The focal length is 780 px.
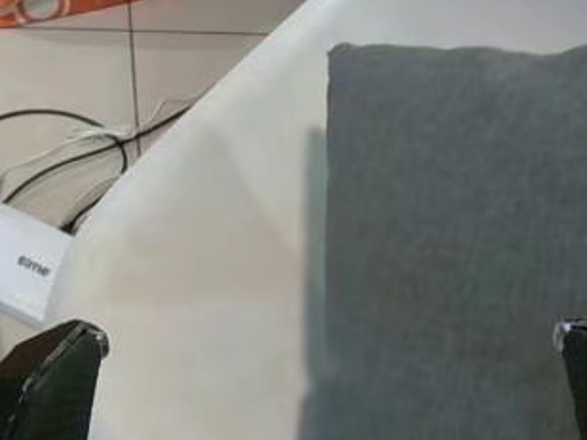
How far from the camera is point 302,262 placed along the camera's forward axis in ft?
1.524

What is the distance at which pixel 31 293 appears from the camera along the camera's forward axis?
0.841 m

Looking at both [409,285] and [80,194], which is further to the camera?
[80,194]

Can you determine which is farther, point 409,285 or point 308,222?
point 308,222

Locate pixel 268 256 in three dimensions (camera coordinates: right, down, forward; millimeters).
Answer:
(-16, 22, 461)

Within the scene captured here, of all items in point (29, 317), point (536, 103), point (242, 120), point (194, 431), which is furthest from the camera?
point (29, 317)

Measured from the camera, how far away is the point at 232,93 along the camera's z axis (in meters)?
0.501

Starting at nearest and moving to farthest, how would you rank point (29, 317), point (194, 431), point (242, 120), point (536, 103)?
1. point (536, 103)
2. point (194, 431)
3. point (242, 120)
4. point (29, 317)

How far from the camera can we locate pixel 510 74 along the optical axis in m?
0.341

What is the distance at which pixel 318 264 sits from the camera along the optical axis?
0.465 meters

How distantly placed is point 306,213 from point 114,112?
569 mm

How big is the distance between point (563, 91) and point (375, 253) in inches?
4.00

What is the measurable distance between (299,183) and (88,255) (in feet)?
0.442

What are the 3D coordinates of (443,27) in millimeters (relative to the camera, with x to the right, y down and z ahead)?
(96, -125, 517)

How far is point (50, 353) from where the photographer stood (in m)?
0.093

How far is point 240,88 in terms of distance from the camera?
1.650 ft

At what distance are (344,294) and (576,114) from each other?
0.126 metres

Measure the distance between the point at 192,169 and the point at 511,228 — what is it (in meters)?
0.226

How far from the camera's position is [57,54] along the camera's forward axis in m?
1.007

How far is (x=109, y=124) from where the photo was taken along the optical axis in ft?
3.194

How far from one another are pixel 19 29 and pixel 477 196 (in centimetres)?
85.4

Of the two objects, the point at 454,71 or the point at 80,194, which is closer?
the point at 454,71

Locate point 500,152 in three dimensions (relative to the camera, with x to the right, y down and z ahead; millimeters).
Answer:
(83, -27, 320)
